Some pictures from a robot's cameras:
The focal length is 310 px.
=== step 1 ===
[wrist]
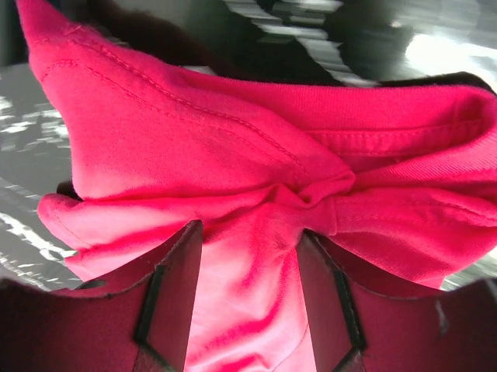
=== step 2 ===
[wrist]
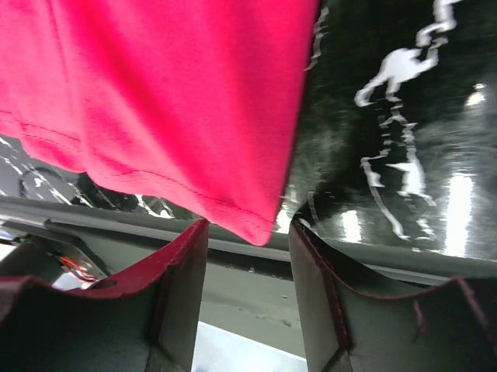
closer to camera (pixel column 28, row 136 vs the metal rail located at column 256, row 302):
Pixel column 28, row 136.
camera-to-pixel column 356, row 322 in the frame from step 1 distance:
67 millimeters.
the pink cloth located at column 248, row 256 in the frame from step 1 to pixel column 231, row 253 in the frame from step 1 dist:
9 millimeters.
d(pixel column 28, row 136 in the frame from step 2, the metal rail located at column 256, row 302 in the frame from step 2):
181 millimeters.
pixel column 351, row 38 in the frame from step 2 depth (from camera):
83 millimeters.
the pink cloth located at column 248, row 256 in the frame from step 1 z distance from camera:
145 millimeters.
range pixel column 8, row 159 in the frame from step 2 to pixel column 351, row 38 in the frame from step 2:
301 millimeters.
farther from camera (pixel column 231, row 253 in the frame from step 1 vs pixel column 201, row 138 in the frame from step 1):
Pixel column 231, row 253 in the frame from step 1.
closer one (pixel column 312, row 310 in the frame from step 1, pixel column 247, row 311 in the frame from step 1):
Pixel column 312, row 310 in the frame from step 1.
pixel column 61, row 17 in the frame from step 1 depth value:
113 millimeters.
